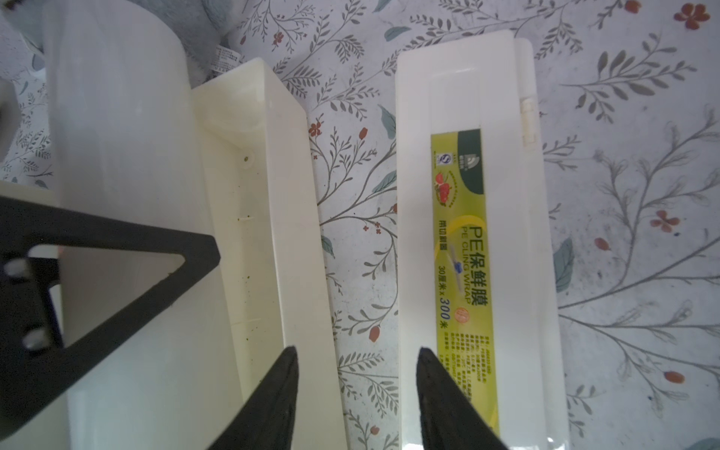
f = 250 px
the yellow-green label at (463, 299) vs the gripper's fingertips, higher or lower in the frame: higher
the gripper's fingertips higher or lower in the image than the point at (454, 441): higher
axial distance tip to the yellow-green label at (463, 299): 4.9 centimetres
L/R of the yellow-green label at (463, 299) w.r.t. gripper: right
